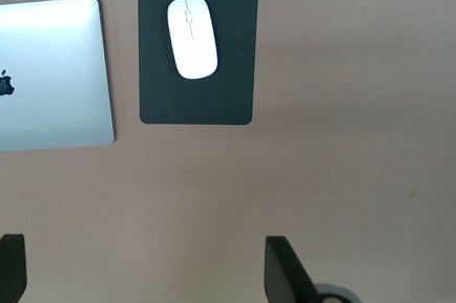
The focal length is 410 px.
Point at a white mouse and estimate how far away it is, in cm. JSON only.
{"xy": [189, 19], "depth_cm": 53.7}
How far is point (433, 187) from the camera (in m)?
0.616
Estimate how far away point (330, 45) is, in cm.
57.0
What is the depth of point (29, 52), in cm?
57.2
